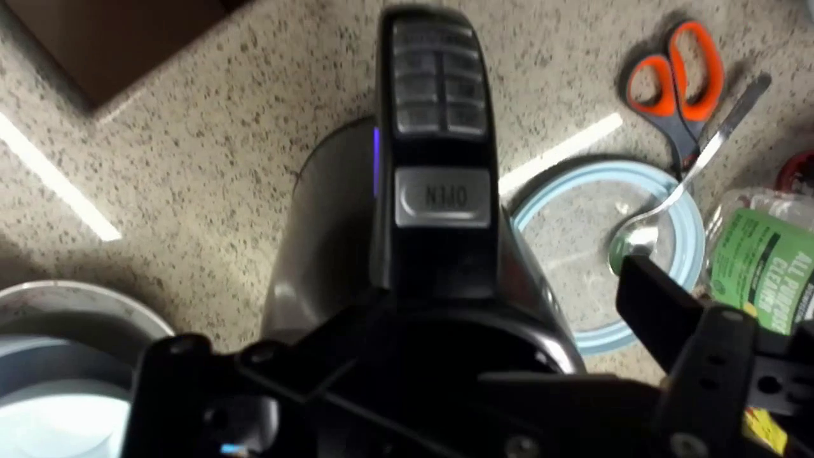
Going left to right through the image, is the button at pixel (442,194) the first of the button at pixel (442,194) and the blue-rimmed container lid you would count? yes
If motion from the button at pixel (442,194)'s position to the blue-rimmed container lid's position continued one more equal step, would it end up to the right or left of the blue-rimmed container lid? right
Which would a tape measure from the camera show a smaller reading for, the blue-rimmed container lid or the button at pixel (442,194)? the button
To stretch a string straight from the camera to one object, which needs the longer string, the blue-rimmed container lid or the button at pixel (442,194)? the blue-rimmed container lid
